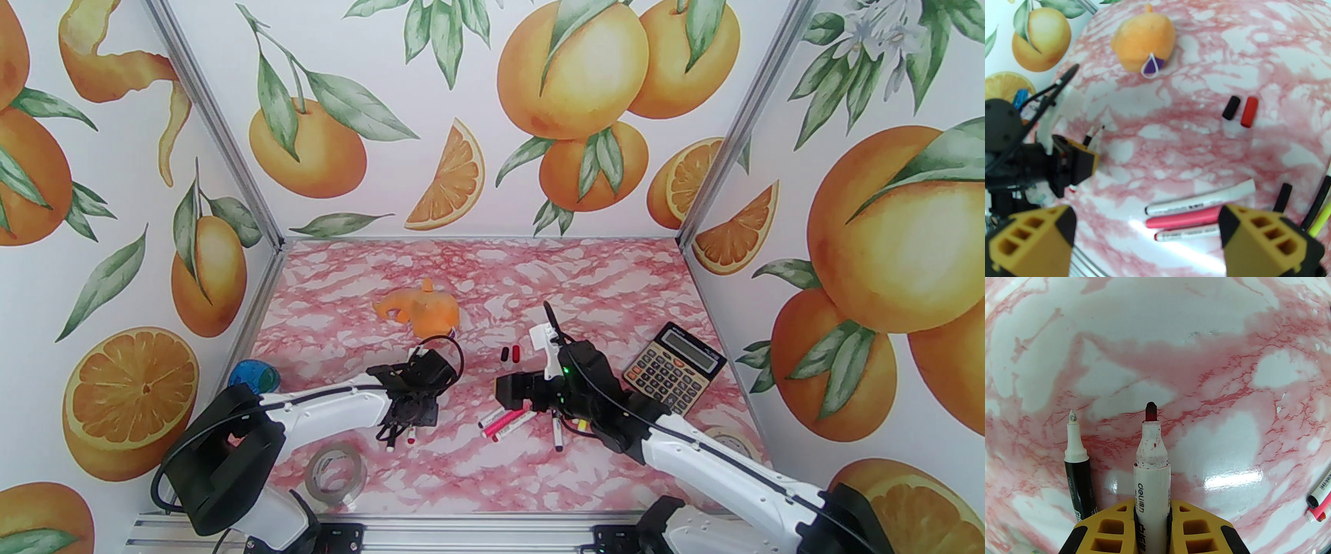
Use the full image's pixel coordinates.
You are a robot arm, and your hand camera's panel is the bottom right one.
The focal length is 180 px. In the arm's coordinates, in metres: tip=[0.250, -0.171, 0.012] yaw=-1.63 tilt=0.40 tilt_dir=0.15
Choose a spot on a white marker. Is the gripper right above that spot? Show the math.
White marker: pixel (1152, 482)
Spot straight below the gripper: (1142, 500)
Offset right in the image ≈ 0.006 m
Offset up in the image ≈ 0.021 m
Image right, in the arm's axes = (cos(yaw), sin(yaw)) = (cos(-1.63), sin(-1.63)) = (-0.059, -0.998)
Image up, in the arm's axes = (-sin(yaw), cos(yaw)) = (0.998, -0.059)
Move = offset right · image right + offset up · image up = 0.006 · (-0.059, -0.998) + 0.021 · (0.998, -0.059) = (0.021, -0.007) m
Target = tip + move = (0.250, -0.171) + (0.021, -0.007) = (0.271, -0.178) m
Distance to move = √(0.021² + (-0.007)²) = 0.022 m
Lined up (within 0.02 m)? 0.022 ≥ 0.02, so no
